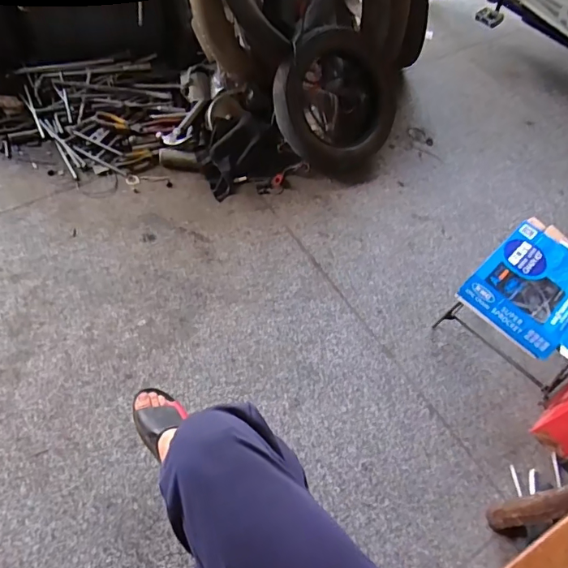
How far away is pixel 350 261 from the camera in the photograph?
1.277 m

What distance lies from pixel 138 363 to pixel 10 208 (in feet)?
1.979

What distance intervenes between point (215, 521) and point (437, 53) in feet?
6.939

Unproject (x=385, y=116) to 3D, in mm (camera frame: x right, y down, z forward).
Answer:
(314, -516, 1478)

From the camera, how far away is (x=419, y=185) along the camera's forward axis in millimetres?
1499

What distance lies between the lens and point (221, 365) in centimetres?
106.7

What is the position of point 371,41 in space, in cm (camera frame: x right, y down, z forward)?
(26.7, -74.2, 147.1)

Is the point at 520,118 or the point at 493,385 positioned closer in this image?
the point at 493,385

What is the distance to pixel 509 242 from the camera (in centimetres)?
108.5

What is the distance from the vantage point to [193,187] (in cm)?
136.9

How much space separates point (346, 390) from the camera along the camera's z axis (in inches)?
41.90

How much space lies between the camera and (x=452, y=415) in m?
1.064

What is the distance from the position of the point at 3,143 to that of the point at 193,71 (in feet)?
1.974

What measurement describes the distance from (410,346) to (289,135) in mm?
689

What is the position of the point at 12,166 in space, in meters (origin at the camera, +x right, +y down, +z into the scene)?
(-0.775, -0.335, 1.370)

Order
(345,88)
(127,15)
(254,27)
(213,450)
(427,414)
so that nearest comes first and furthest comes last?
(213,450) → (427,414) → (254,27) → (127,15) → (345,88)

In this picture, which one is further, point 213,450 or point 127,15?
point 127,15

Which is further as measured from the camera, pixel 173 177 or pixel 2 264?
pixel 173 177

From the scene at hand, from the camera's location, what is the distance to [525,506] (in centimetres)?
81.4

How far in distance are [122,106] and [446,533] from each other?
1434 mm

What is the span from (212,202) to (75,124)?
492 mm

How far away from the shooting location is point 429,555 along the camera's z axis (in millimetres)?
900

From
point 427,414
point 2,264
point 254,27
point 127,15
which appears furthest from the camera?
point 127,15
